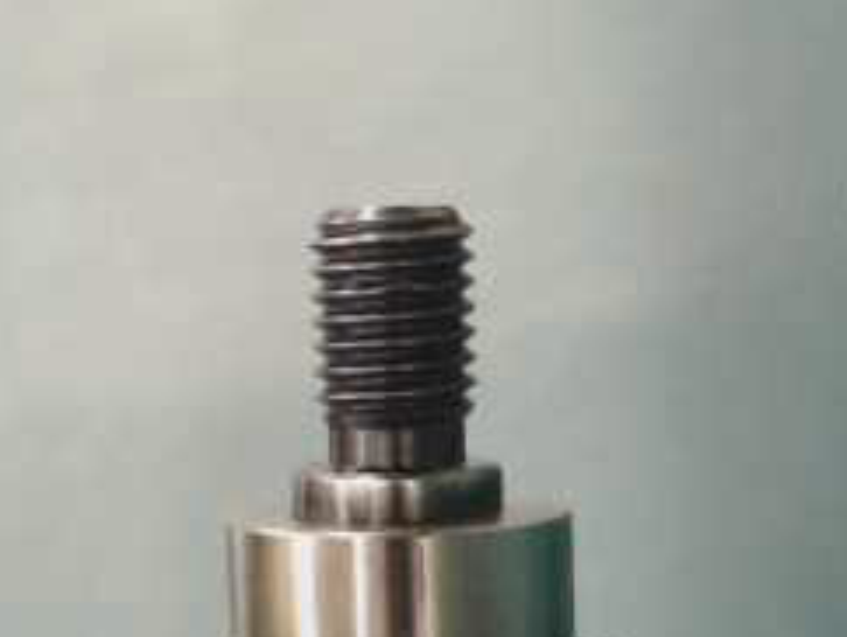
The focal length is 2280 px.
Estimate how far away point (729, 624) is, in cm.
25.4
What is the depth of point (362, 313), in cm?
15.0
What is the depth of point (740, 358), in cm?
27.5
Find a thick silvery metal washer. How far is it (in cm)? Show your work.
Pixel: (411, 610)
Edge pixels: (233, 613), (572, 595)
Span in the image = sqrt((572 - 233)^2 + (613 - 595)^2) = 339 px
Physical span: about 2.3 cm
Depth = focal length * physical span / span in the image = 2280 * 2.3 / 339 = 15.5 cm
